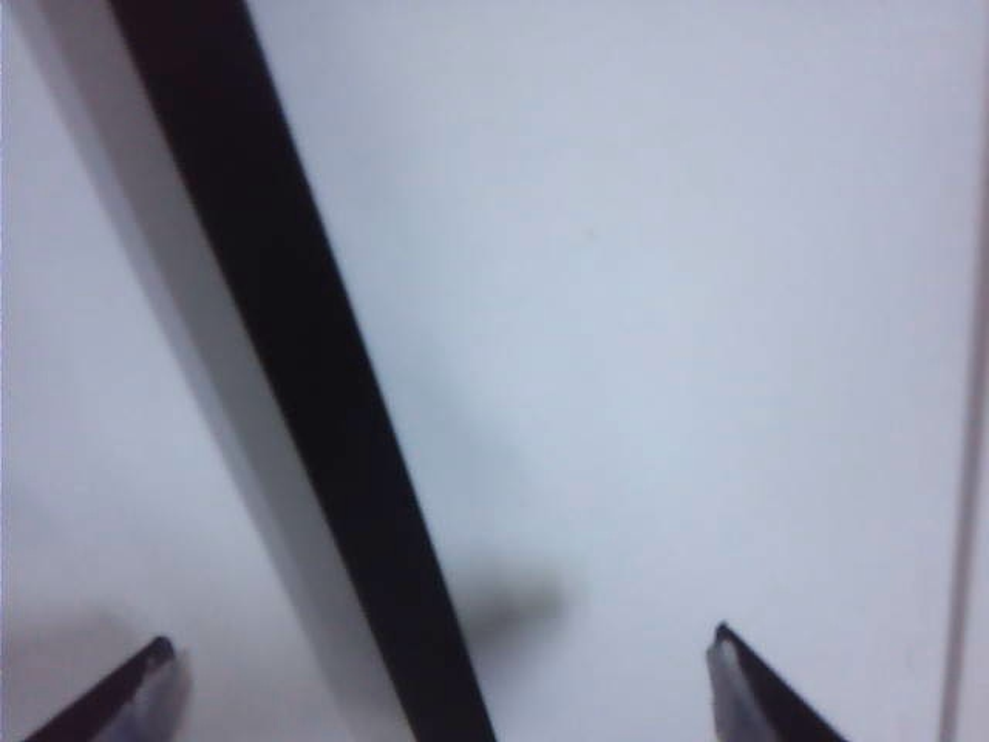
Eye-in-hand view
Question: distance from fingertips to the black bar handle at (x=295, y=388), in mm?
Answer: ~42 millimetres

